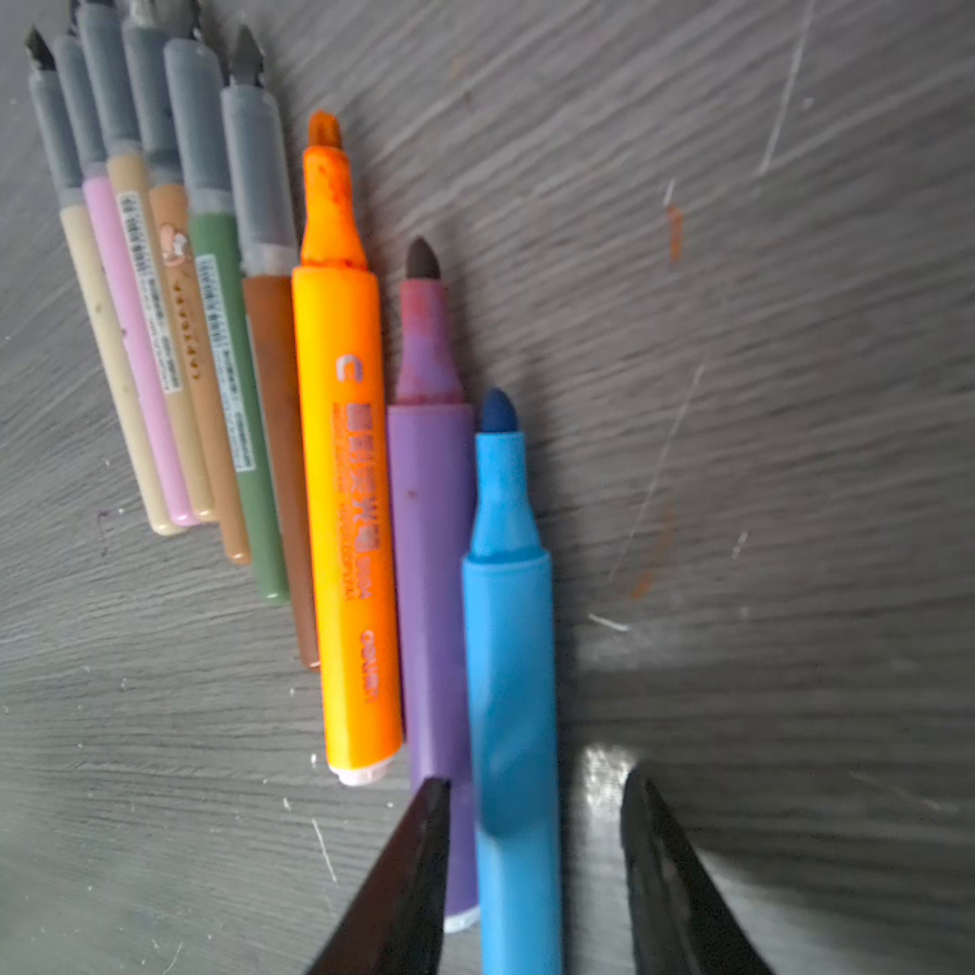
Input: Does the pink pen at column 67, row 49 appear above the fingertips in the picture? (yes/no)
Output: yes
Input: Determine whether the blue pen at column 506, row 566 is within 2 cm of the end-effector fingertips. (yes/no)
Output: no
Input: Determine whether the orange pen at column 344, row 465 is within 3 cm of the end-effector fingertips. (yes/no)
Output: no
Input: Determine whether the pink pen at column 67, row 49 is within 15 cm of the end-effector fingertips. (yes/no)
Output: no
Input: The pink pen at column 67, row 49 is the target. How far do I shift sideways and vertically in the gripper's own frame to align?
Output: 10.8 cm to the left / 11.7 cm up
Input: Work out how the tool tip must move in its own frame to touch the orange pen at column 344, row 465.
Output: 3.6 cm to the left / 4.6 cm up / 3.2 cm forward
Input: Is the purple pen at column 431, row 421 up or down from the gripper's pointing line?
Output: up
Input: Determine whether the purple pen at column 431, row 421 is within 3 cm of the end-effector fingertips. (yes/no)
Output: no
